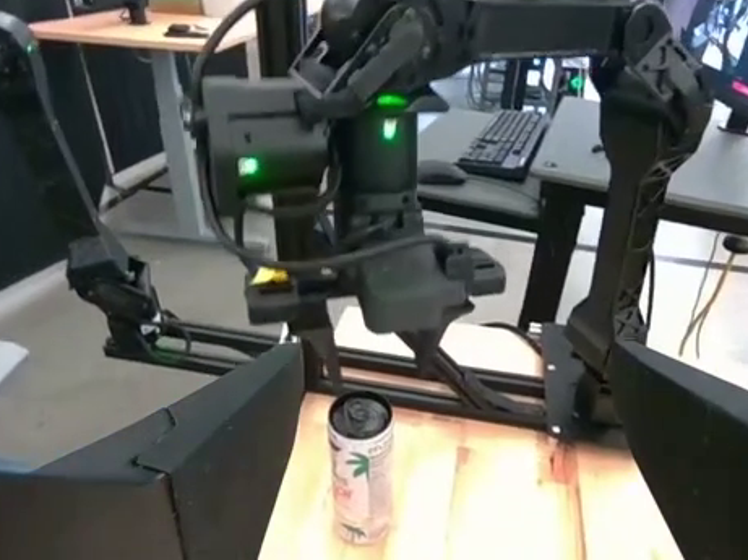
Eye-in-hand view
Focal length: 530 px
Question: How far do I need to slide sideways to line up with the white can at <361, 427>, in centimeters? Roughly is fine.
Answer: 5cm left

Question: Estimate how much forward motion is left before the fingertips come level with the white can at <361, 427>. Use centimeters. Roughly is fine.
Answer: roughly 27cm

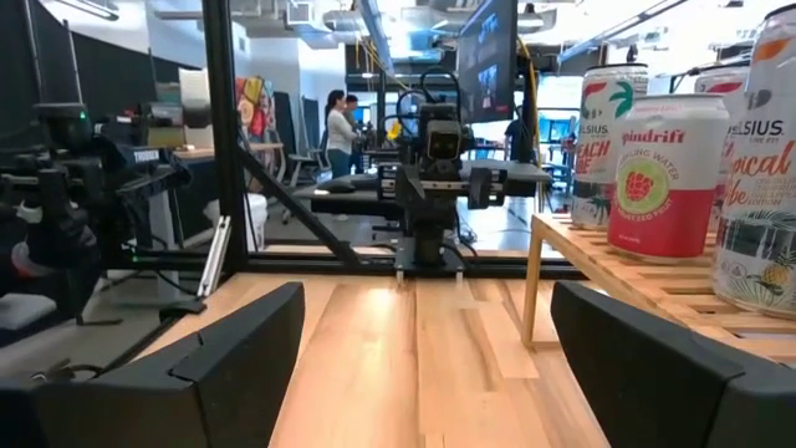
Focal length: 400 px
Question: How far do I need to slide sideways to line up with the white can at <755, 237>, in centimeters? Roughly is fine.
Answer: 18cm right

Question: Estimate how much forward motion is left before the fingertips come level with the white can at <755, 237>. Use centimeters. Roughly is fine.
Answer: roughly 10cm

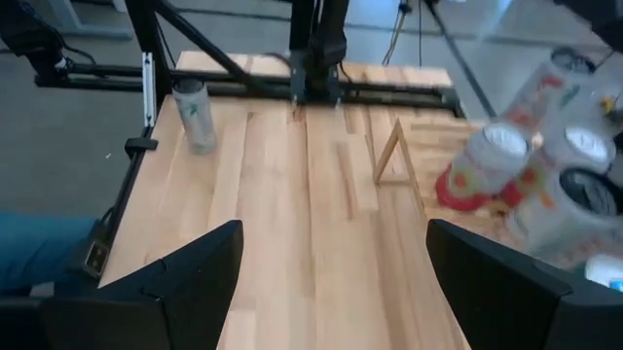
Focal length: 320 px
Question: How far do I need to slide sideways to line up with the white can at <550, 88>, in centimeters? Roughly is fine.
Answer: 29cm right

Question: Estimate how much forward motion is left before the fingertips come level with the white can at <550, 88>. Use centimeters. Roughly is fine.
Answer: roughly 31cm

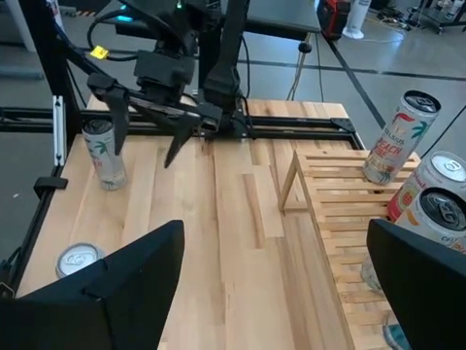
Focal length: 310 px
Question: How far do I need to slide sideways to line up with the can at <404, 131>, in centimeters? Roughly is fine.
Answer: 22cm right

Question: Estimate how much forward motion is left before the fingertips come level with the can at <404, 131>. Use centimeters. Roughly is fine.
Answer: roughly 36cm

